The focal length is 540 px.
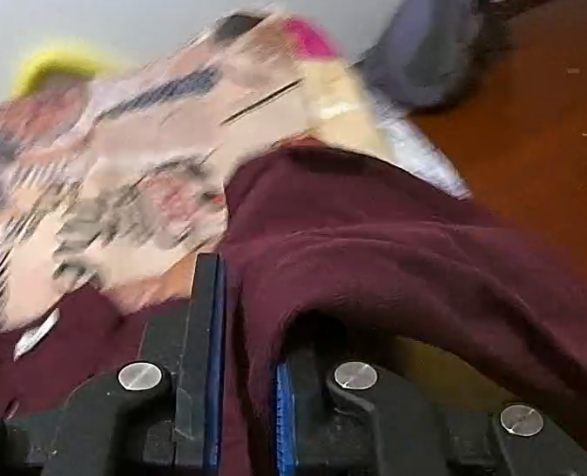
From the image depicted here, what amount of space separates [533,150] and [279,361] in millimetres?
1305

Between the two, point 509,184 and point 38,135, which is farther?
point 509,184

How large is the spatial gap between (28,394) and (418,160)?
584 mm

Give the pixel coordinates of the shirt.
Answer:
(425,259)

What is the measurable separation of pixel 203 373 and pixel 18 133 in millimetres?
875

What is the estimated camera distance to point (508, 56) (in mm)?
1556

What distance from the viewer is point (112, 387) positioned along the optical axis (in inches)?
3.10

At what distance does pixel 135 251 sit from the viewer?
1.621ft

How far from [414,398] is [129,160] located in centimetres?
73.6

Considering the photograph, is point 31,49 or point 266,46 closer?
point 266,46

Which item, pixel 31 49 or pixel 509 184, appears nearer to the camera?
pixel 509 184

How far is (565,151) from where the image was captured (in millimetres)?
1185

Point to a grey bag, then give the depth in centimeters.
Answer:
(435,43), 139.2 centimeters

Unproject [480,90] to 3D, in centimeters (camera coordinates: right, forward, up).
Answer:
(56.2, 148.2, 41.6)

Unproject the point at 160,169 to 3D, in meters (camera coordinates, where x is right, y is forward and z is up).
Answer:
(-0.186, 0.735, 0.095)

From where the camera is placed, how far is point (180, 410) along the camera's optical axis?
3.12 inches

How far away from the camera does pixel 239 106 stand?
0.79m

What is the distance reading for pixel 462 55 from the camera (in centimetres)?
142.3

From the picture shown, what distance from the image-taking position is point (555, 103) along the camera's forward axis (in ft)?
4.34
